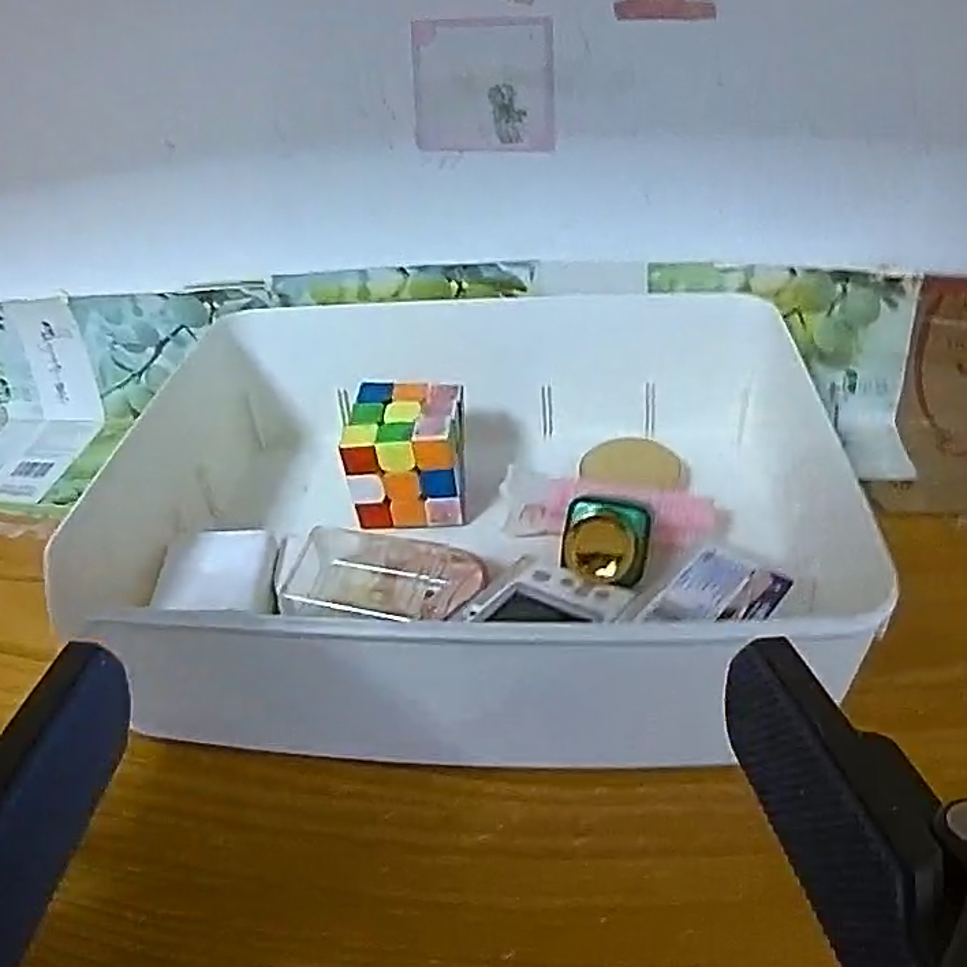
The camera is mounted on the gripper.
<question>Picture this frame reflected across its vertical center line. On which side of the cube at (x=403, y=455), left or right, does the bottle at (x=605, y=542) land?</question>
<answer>Left.</answer>
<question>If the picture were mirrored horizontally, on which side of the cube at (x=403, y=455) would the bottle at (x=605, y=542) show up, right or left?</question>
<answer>Left.</answer>
